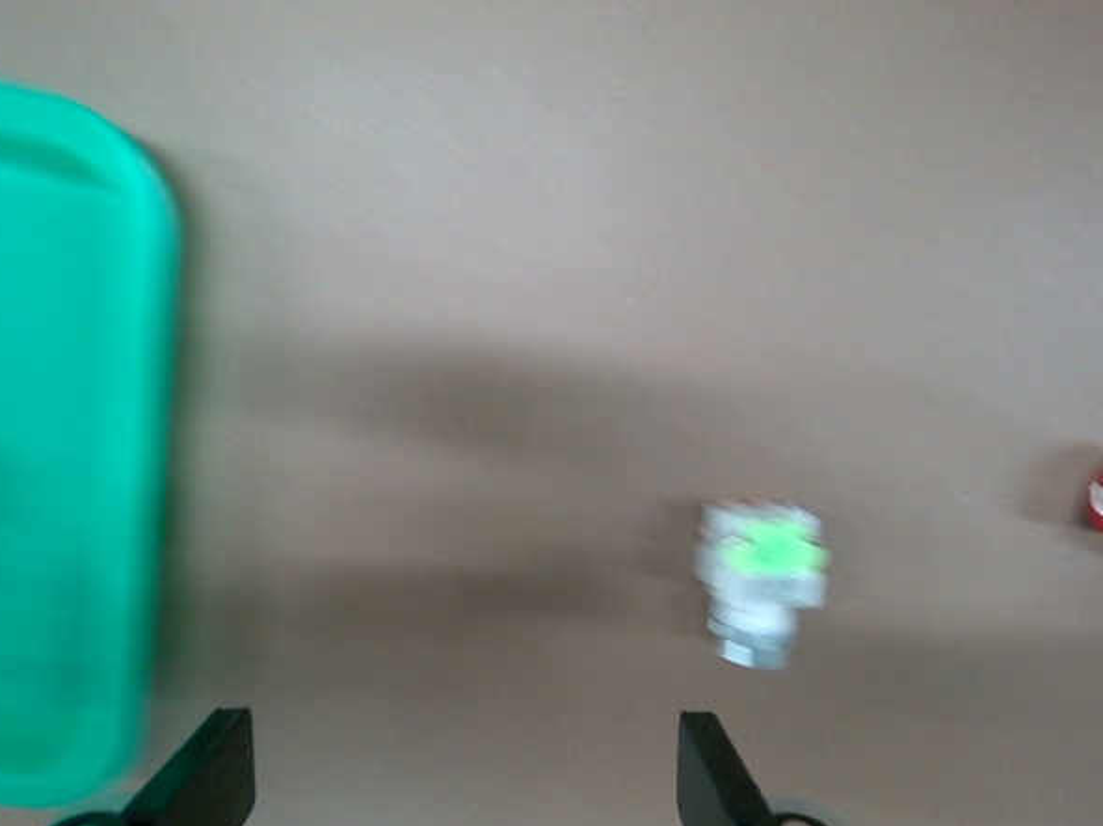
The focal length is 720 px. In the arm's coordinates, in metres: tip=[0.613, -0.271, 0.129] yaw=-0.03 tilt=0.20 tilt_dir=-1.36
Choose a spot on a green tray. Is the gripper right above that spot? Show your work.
Green tray: at (43, 213)
Where the gripper would land: (471, 515)
Gap right in the image ≈ -0.149 m
Gap up in the image ≈ 0.121 m
Image right, in the arm's axes = (cos(yaw), sin(yaw)) = (cos(-0.03), sin(-0.03)) = (1.000, -0.030)
Image up, in the arm's axes = (-sin(yaw), cos(yaw)) = (0.030, 1.000)
Move = gap right × image right + gap up × image up = -0.149 × (1.000, -0.030) + 0.121 × (0.030, 1.000) = (-0.145, 0.125) m
Target = tip + move = (0.613, -0.271) + (-0.145, 0.125) = (0.468, -0.146) m
Distance to move = √((-0.145)² + 0.125²) = 0.191 m
Lined up (within 0.02 m)? 0.191 ≥ 0.02, so no
